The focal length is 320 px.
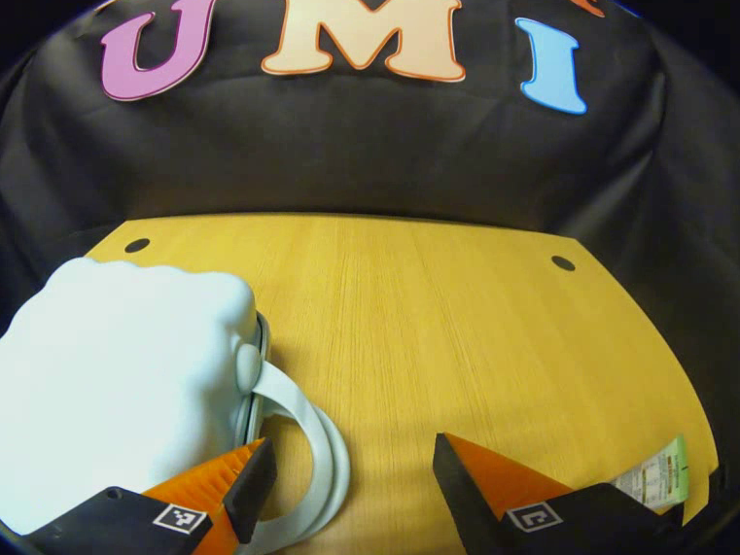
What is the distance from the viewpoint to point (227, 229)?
1.752 ft

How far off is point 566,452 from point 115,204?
3.098ft

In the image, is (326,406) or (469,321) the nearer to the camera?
(326,406)

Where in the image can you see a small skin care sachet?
(653,481)

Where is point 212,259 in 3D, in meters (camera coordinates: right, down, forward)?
(-0.253, -0.040, 0.458)

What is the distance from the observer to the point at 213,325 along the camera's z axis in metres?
0.167

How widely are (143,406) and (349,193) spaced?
0.534 m

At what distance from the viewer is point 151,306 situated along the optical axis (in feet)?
0.539

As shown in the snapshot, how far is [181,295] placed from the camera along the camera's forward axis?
178mm

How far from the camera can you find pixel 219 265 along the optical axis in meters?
0.444

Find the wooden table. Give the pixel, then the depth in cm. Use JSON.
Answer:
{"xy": [454, 325], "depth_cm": 38.1}

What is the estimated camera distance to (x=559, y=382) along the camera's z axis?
31.6cm

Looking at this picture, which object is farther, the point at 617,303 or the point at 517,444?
the point at 617,303

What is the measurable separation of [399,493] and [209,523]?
20.2cm

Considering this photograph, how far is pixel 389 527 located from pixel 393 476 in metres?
0.054

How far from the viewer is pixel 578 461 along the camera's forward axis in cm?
22.3

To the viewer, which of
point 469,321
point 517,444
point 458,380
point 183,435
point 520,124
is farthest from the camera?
point 520,124

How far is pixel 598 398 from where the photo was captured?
0.295m

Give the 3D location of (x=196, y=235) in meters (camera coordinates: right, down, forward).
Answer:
(-0.320, -0.098, 0.515)
